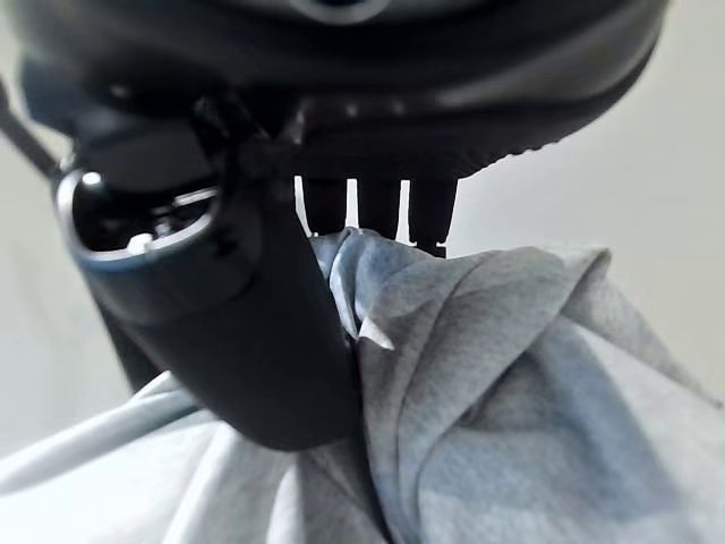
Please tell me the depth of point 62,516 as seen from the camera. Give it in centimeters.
7.5 cm

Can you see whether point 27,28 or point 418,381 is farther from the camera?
point 418,381

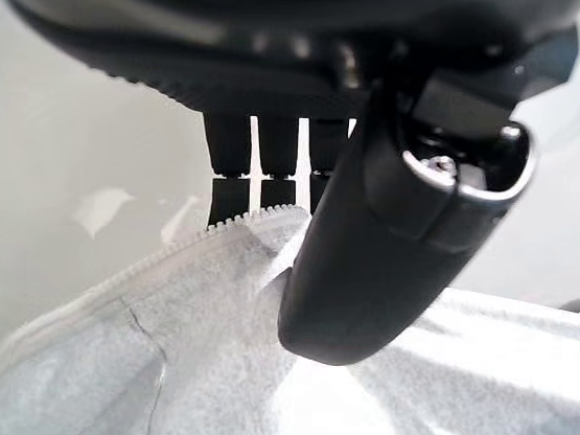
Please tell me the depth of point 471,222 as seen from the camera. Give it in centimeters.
4.8 cm

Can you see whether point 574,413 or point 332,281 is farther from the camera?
point 574,413

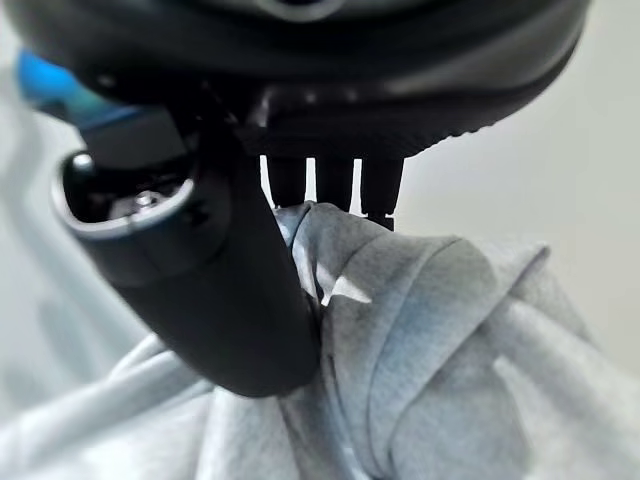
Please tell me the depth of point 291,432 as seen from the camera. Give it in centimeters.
7.7 cm

